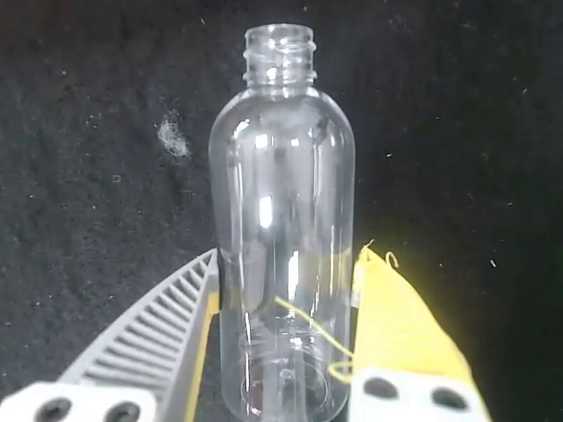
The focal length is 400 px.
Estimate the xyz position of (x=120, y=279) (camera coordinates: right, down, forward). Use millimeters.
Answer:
(-57, 28, 152)

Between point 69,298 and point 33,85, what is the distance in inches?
3.16

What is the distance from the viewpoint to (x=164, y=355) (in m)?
0.084

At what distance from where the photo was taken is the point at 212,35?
139mm

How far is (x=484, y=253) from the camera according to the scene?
144 mm

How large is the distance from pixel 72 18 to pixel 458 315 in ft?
0.572

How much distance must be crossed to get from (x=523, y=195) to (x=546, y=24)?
0.189ft

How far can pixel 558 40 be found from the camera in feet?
0.437

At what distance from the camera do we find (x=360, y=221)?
0.474 feet

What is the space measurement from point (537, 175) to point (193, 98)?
0.122m

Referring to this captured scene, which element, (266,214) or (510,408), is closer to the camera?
(266,214)

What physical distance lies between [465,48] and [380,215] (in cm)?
6.3

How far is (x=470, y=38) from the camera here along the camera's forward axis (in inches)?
5.33

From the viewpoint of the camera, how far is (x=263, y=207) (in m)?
0.109

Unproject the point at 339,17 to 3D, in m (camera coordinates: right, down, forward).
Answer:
(0.023, -0.064, 0.136)

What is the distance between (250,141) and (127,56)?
0.223ft

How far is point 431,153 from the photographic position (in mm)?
140

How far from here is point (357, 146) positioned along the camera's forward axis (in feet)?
0.463

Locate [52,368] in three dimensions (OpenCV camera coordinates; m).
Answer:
(-0.087, 0.065, 0.159)
